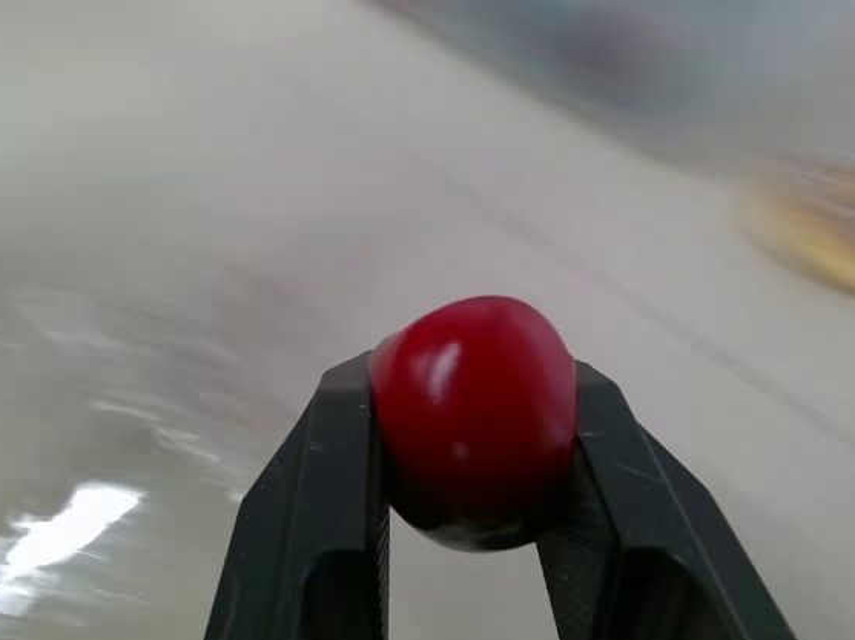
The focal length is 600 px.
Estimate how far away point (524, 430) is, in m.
0.066
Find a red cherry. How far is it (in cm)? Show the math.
Pixel: (476, 381)
Edge pixels: (385, 437), (575, 410)
Apparent size = sqrt((575 - 385)^2 + (437 - 410)^2) = 192 px
Actual size: about 2.2 cm
Depth = focal length * actual size / apparent size = 600 * 2.2 / 192 = 6.9 cm
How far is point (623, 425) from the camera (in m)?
0.070
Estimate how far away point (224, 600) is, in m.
0.056
